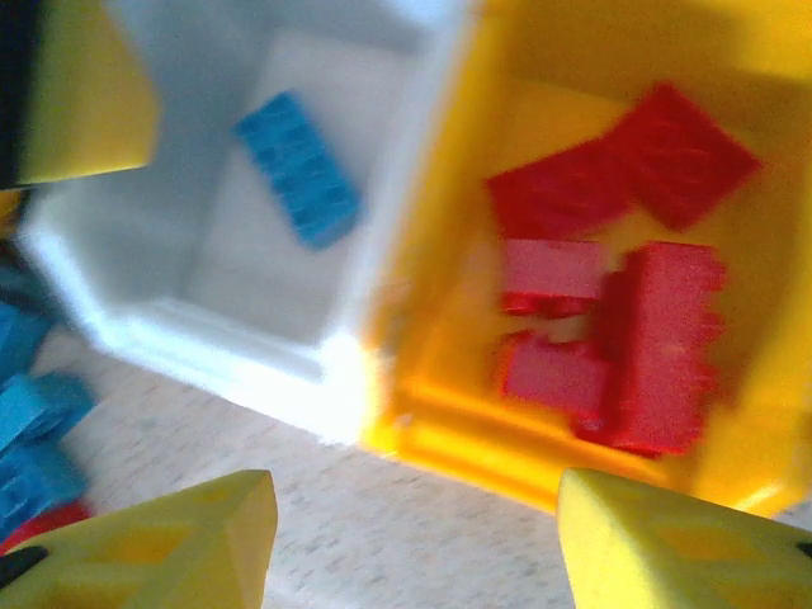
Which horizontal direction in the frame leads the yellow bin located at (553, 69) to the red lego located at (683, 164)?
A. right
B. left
A

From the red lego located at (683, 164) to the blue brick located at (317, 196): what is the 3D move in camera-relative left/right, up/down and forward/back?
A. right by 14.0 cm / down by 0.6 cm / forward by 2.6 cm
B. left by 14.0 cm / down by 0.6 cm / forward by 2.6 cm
B

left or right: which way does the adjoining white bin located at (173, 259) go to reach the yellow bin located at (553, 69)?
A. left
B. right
B

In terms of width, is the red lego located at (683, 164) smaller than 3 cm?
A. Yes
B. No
B

